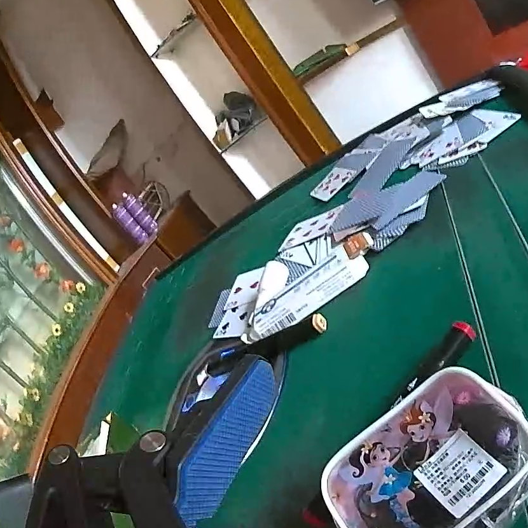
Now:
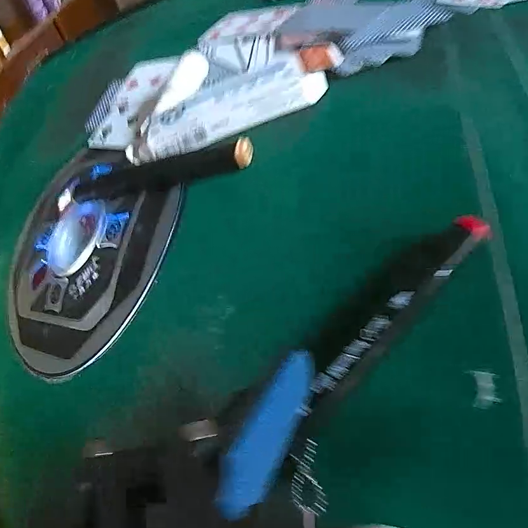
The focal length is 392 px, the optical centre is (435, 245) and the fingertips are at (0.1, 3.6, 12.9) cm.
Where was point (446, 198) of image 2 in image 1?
[451, 315]
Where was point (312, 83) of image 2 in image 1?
[356, 264]
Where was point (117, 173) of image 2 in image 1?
[237, 352]
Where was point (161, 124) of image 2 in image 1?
[262, 314]
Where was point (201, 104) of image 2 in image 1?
[286, 295]
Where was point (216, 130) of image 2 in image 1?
[300, 312]
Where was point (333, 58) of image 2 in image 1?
[368, 240]
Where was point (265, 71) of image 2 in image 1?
[324, 263]
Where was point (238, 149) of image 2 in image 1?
[314, 321]
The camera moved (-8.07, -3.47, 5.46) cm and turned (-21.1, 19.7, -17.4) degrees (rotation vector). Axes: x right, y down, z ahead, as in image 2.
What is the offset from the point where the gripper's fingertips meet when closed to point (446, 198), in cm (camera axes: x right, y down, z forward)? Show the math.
Match in image 1: (451, 315)
Lens distortion: small
Without the rotation = (451, 315) rotated by (21.1, -19.7, 17.4) degrees = (312, 150)
Shift in x = 312 − 446 = -134 px
Pixels from centre = 312 − 435 = -123 px
Depth = (focal length × move right − pixels from centre × move ahead) / shift = (392 × (-8.07) − (-123) × 5.46) / (-134) = (-3163.44 − (-671.58)) / (-134) = -2491.86 / (-134) = 18.6 cm
Right of the camera = (x − centre x) × depth / focal length = (446 − 435) × 18.6 / 392 = 0.5 cm
Down from the camera = (y − centre y) × depth / focal length = (198 − 245) × 18.6 / 392 = -2.2 cm
From the fingertips = (right, down, depth) − fingertips = (0.5, -2.2, 18.6) − (0.1, 3.6, 12.9) = (0.4, -5.8, 5.7) cm
Between the fingers? no
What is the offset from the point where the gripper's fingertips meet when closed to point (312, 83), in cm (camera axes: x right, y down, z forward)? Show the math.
Match in image 1: (356, 264)
Lens distortion: too large to triangulate
Estimated depth ≈ 21.9 cm
Right of the camera ≈ -7.6 cm
Down from the camera ≈ -10.0 cm
From the fingertips = (right, down, depth) − fingertips = (-7.6, -10.0, 21.9) − (0.1, 3.6, 12.9) = (-7.7, -13.6, 9.0) cm
Between the fingers? no
